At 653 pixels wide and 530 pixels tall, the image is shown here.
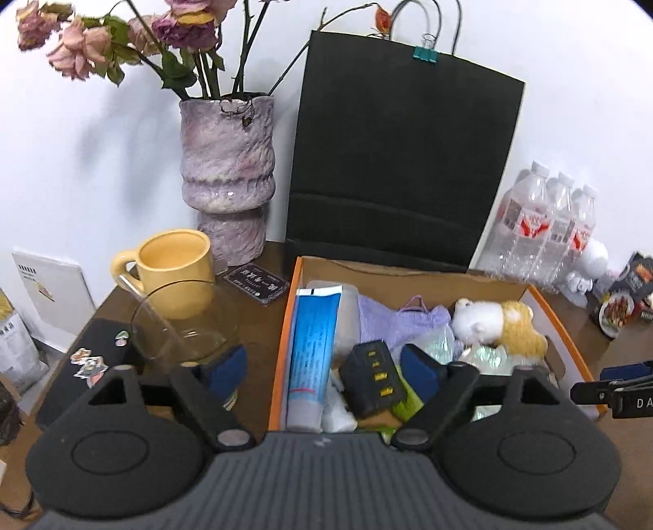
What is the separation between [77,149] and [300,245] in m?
0.539

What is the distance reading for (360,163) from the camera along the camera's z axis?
337 mm

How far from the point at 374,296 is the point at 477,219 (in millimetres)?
169

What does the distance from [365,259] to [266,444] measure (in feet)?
1.177

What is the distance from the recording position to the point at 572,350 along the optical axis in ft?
0.868

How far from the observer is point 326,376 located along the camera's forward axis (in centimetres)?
25.0

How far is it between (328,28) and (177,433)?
42.7 centimetres

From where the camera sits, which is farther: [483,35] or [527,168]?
[527,168]

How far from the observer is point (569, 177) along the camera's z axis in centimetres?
37.7

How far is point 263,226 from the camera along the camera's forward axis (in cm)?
45.8

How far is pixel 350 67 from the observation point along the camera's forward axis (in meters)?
0.277

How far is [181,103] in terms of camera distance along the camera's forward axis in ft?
1.000

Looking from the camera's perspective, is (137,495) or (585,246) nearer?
(137,495)

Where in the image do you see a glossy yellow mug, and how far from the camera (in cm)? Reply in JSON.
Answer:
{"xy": [177, 270], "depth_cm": 30.0}

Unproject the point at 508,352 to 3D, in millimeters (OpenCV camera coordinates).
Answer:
(221, 94, 312)

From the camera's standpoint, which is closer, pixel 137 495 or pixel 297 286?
pixel 137 495

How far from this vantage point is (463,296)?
0.371 meters

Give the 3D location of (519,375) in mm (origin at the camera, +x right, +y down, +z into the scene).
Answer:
(63, 33, 80)
